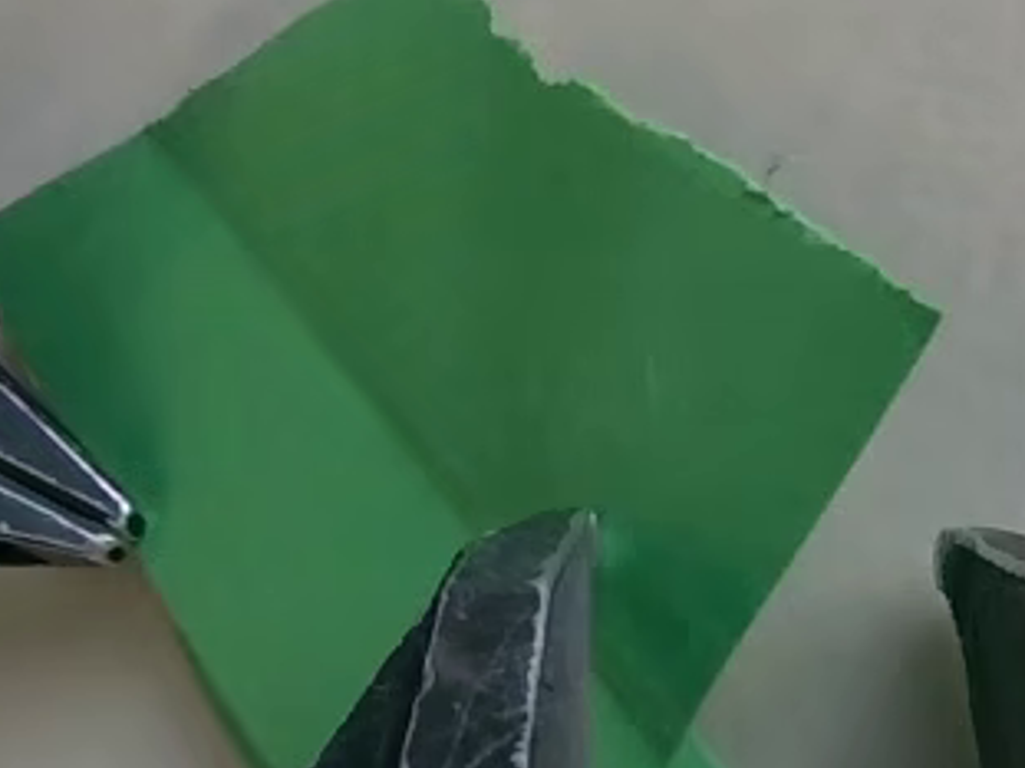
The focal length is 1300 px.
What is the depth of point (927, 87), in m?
0.129
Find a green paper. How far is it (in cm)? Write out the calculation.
Position in the image: (492, 344)
Opposite edges: (215, 696), (613, 106)
Size in pixels = sqrt((613 - 215)^2 + (696 - 106)^2) = 712 px
Real size: about 7.5 cm
Distance from the camera = focal length * real size / size in pixels = 1300 * 7.5 / 712 = 13.7 cm
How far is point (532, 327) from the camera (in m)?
0.128
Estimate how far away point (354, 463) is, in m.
0.145
